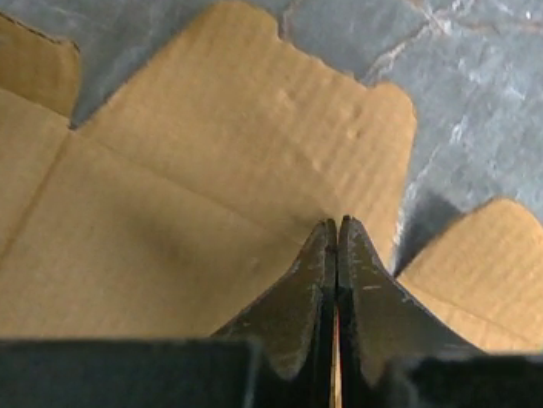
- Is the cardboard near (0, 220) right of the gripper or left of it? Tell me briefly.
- Relative to the end effector, the cardboard near (0, 220) falls on the left.
